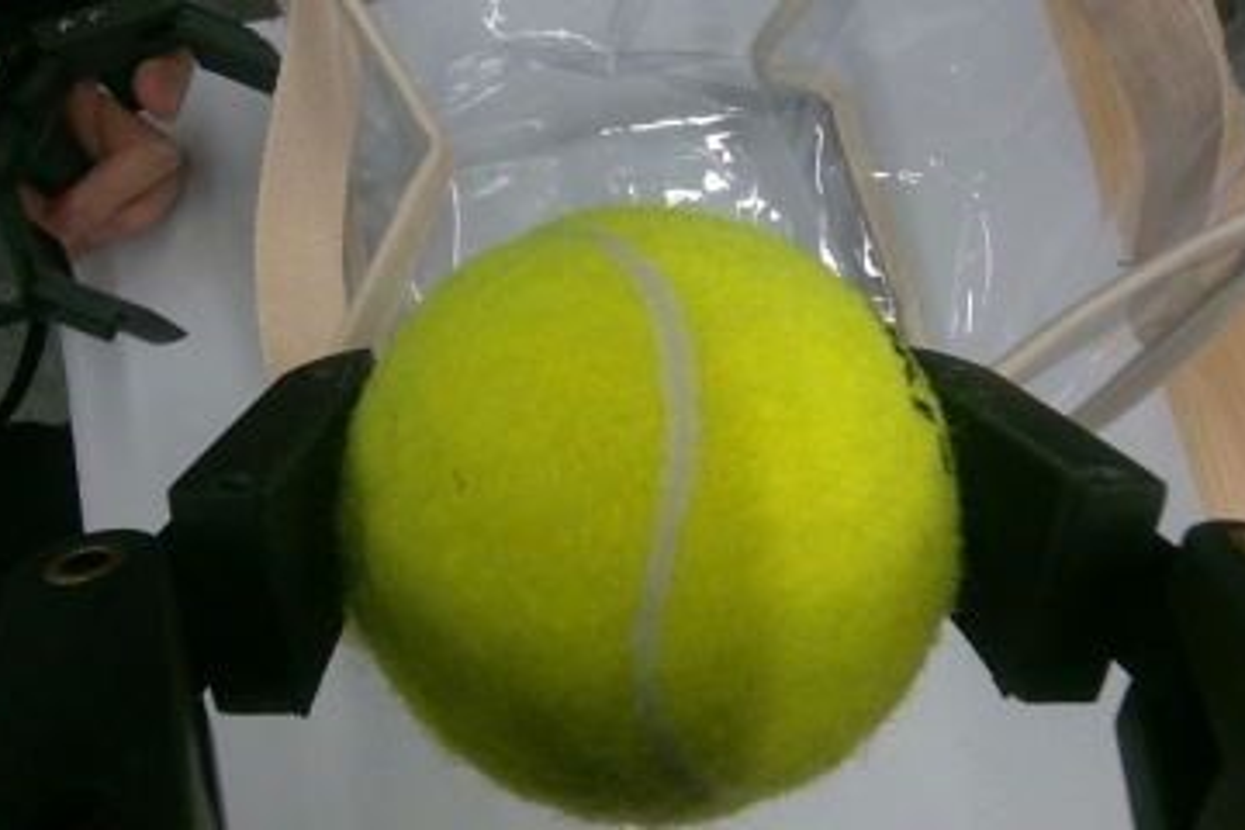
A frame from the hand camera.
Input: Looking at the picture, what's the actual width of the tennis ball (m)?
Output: 0.065
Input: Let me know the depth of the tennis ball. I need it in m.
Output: 0.066
